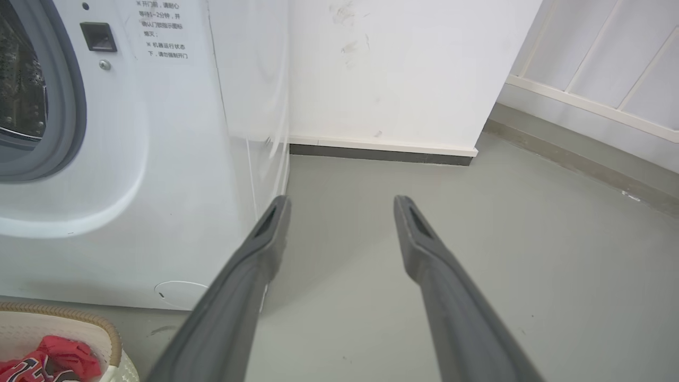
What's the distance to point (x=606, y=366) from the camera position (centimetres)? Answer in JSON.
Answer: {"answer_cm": 47.9}
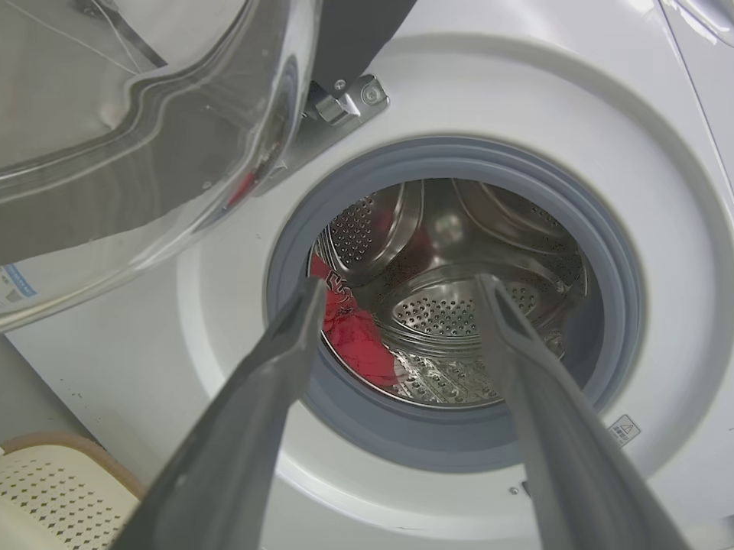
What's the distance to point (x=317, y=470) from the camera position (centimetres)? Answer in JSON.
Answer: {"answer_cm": 44.9}
